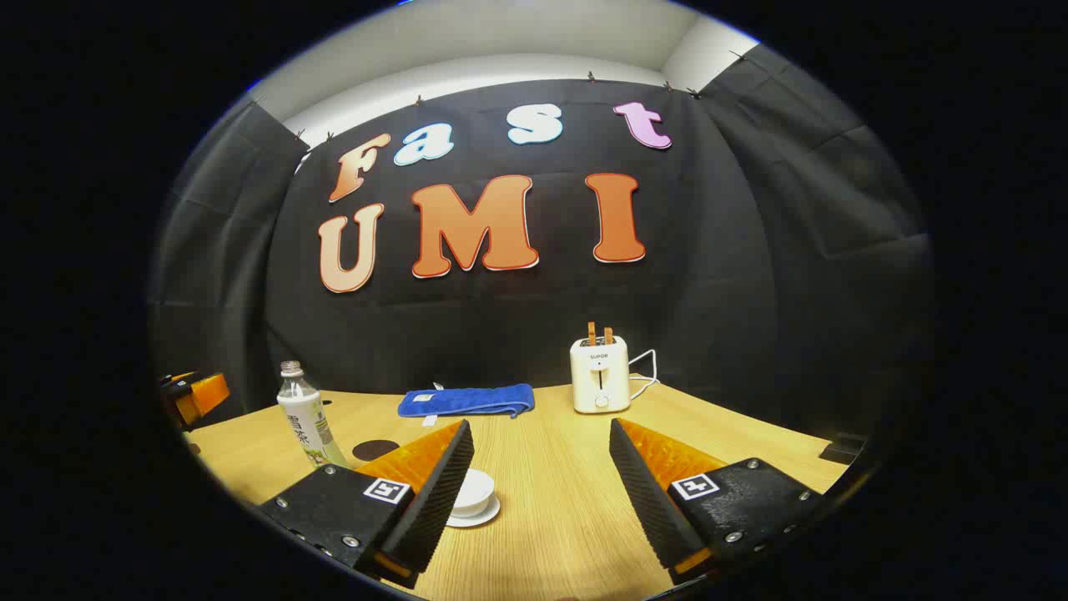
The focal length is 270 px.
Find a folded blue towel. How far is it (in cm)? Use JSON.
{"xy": [467, 401], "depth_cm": 58.8}
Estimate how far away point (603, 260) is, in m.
0.739
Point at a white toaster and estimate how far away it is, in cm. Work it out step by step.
Location: (599, 376)
Endpoints: (571, 377), (627, 372)
Apparent span = √((627 − 571)² + (377 − 372)²) = 56 px
True span ≈ 11.8 cm
Depth = focal length × true span / apparent span = 270 × 11.8 / 56 = 56.9 cm
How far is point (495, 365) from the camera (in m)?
0.752
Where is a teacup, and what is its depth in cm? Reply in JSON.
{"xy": [474, 494], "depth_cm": 20.3}
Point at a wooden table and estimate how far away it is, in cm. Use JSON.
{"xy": [567, 501], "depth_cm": 23.2}
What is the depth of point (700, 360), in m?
0.687
